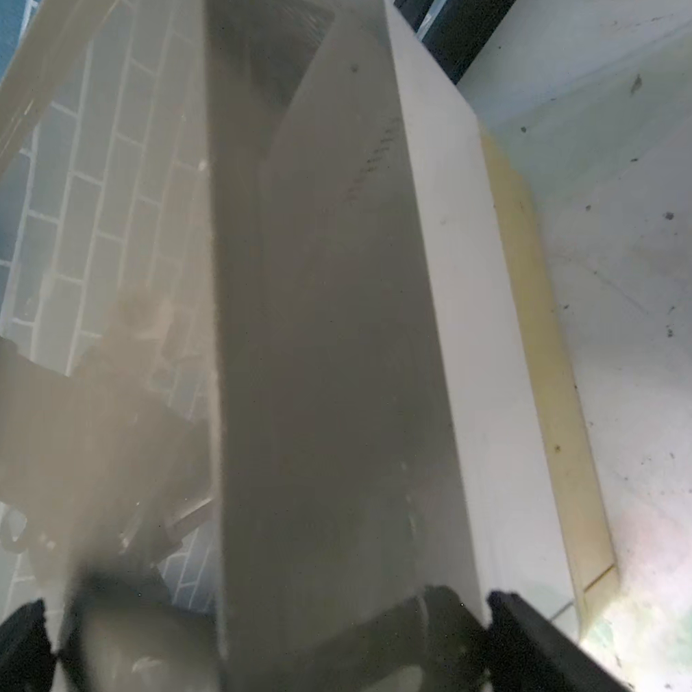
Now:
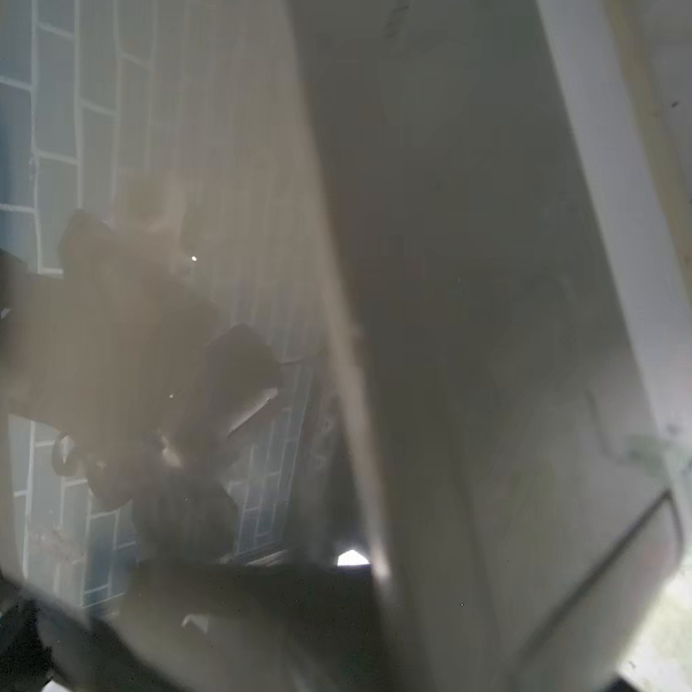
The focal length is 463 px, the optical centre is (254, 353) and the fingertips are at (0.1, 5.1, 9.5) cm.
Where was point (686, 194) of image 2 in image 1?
[571, 380]
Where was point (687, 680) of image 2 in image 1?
out of view
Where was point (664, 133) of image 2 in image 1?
[556, 328]
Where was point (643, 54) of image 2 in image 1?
[544, 263]
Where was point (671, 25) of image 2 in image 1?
[565, 246]
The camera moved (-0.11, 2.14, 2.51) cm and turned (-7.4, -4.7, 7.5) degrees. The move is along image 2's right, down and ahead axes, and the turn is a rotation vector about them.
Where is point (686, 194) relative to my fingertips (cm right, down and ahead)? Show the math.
In image 1: (571, 380)
Lens distortion: small, but non-square pixels can throw off triangulation
Estimated depth: about 17.9 cm
Right of the camera: about 16.7 cm
Down from the camera: about -5.8 cm
From the fingertips = (right, down, depth) - fingertips = (16.7, -5.8, 17.9) - (0.1, 5.1, 9.5) = (16.6, -10.9, 8.4) cm
Between the fingers? no
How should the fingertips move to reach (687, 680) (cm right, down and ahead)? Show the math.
In image 1: out of view, so can't triangulate
Estimated depth: about 18.4 cm
Right of the camera: about 17.3 cm
Down from the camera: about 12.1 cm
From the fingertips = (right, down, depth) - fingertips = (17.3, 12.1, 18.4) - (0.1, 5.1, 9.5) = (17.2, 7.0, 8.9) cm
Between the fingers? no
